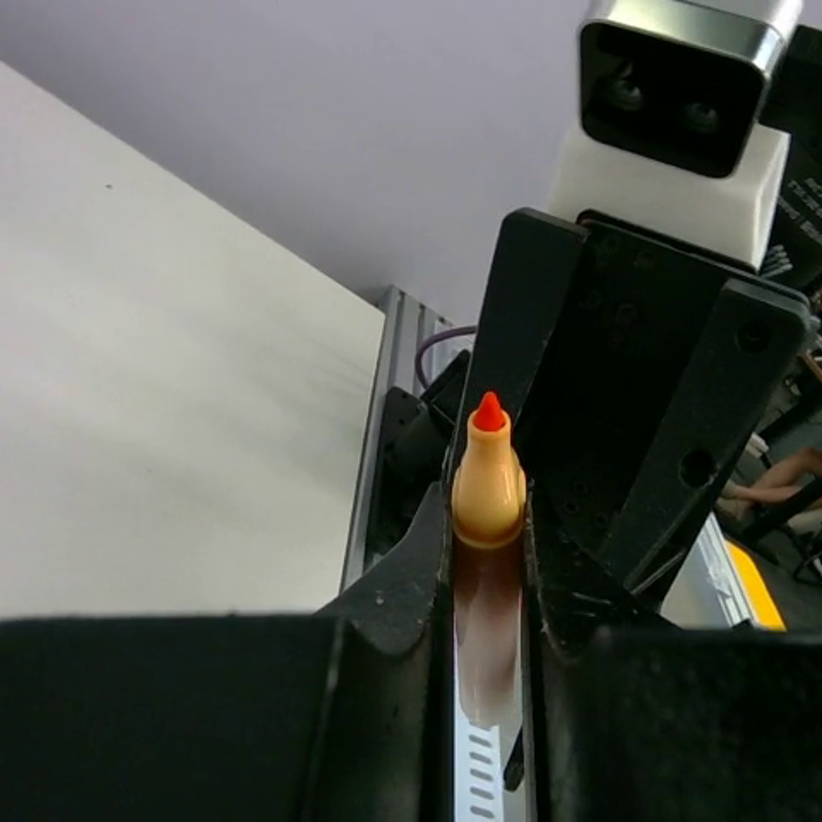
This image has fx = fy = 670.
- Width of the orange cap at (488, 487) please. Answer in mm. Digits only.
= 12
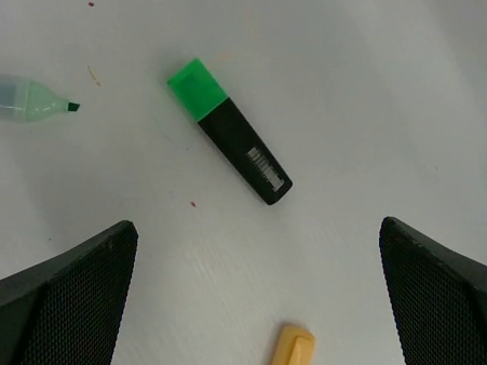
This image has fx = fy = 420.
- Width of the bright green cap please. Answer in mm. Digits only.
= 24
